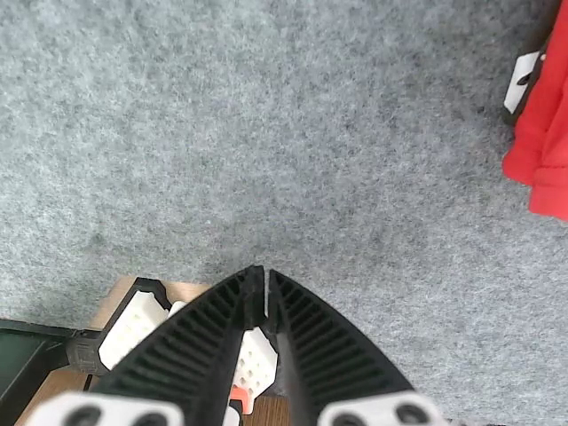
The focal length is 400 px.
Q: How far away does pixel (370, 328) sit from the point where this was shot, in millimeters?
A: Approximately 243 millimeters
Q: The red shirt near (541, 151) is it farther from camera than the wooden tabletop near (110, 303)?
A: No
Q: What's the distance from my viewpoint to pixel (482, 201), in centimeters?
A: Approximately 19.5 centimeters
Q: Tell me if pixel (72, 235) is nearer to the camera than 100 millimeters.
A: No
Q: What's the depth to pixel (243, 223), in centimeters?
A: Approximately 21.1 centimeters
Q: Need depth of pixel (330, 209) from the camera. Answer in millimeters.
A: Approximately 203 millimeters
